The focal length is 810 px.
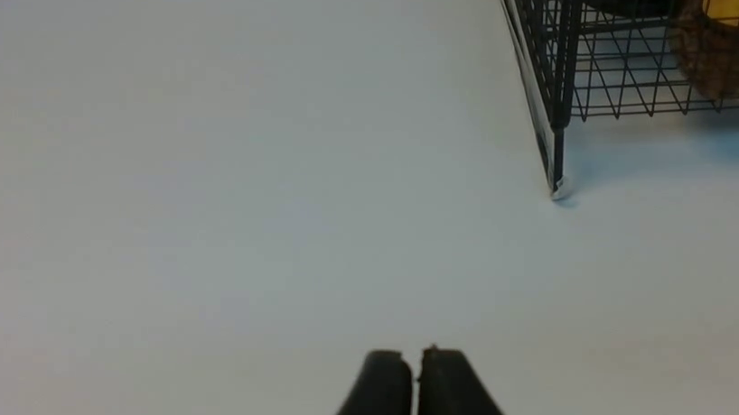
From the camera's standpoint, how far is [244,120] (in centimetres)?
41.7

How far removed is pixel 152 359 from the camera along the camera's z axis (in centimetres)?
30.8

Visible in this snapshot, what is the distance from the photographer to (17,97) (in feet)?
1.471

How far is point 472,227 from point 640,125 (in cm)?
10.9

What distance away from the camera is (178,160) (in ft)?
1.303

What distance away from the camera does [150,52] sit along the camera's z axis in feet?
1.555

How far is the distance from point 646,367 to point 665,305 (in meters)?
0.032

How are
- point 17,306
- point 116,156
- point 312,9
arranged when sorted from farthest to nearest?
point 312,9, point 116,156, point 17,306

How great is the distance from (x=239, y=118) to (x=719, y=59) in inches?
9.04

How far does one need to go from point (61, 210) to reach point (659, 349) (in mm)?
263

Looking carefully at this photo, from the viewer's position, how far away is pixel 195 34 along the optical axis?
0.486 metres

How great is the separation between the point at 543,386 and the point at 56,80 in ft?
1.049

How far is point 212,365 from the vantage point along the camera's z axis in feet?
0.995

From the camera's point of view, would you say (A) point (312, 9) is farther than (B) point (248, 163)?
Yes

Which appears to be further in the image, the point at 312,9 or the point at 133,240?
the point at 312,9

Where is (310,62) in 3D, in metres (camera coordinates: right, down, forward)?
(-0.033, -0.081, 0.454)

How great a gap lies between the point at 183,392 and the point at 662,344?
0.174m

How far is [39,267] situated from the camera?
34.9 cm

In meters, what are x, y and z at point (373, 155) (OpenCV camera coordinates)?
(0.002, -0.025, 0.388)

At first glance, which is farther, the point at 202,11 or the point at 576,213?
the point at 202,11

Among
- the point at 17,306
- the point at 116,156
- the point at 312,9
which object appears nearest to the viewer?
the point at 17,306

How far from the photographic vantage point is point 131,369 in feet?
1.000

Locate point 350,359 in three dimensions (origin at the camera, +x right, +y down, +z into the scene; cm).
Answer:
(-0.7, 5.6, 30.0)
